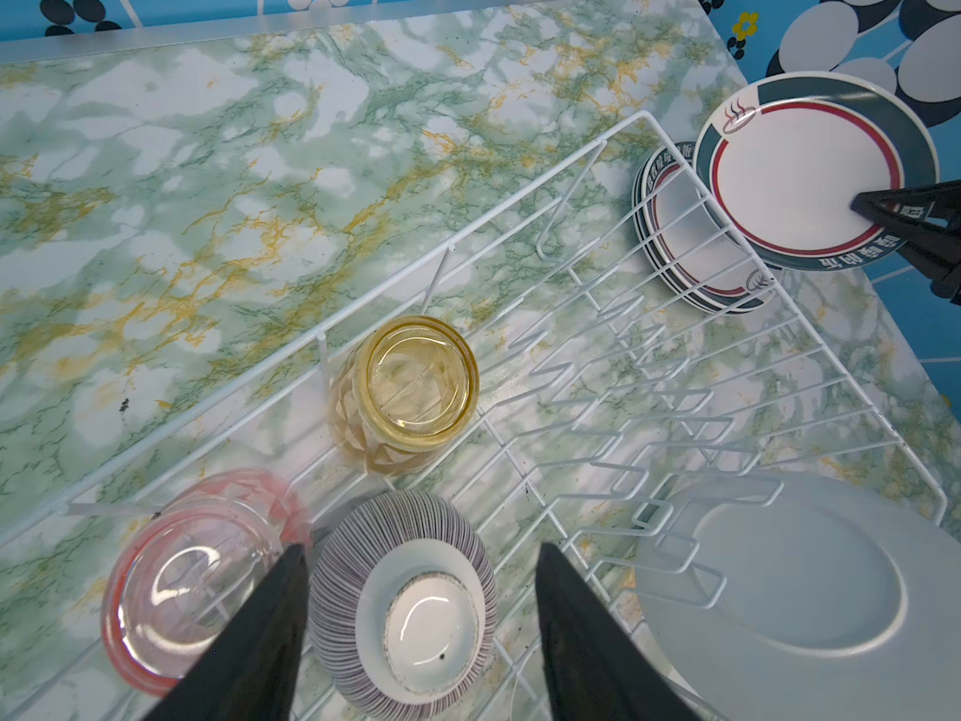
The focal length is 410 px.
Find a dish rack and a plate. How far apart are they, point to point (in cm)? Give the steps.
Dish rack: at (639, 393), depth ≈ 37.3 cm
Plate: at (813, 138), depth ≈ 37.4 cm
Difference across the image ≈ 27.2 cm
Depth difference = 37.4 - 37.3 = 0.1 cm
Straight-line distance = √(difference across the image² + depth difference²) = √(27.2² + 0.1²) = 27.2 cm
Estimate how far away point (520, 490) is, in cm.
31.8
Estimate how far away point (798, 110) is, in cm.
37.8
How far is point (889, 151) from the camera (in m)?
0.352
